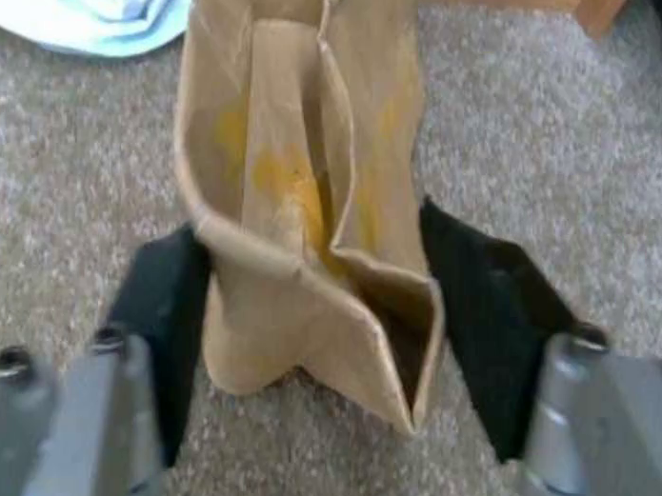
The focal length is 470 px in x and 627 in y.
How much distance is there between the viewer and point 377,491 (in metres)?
0.161

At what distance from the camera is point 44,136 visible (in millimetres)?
184

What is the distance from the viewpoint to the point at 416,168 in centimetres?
22.5

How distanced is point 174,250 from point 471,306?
0.067 meters

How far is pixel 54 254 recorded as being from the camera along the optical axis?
16.5 centimetres

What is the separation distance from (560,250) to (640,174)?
7.2 cm

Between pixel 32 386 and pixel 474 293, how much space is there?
0.088 m

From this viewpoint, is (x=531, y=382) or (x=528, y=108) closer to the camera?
(x=531, y=382)

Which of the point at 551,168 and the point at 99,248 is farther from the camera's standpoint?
the point at 551,168

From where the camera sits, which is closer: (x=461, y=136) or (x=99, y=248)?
(x=99, y=248)

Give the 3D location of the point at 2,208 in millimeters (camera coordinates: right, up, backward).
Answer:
(-128, 11, -167)

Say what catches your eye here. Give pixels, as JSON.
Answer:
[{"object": "brown paper bag", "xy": [301, 137]}]

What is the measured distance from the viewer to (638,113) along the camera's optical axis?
28.0cm

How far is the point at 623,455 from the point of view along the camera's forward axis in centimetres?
7.2

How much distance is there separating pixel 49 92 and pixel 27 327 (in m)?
0.086

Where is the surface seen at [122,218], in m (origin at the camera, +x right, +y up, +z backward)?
(-0.084, 0.009, -0.179)

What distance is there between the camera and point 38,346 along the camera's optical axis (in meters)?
0.151

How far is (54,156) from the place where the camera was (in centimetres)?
18.2
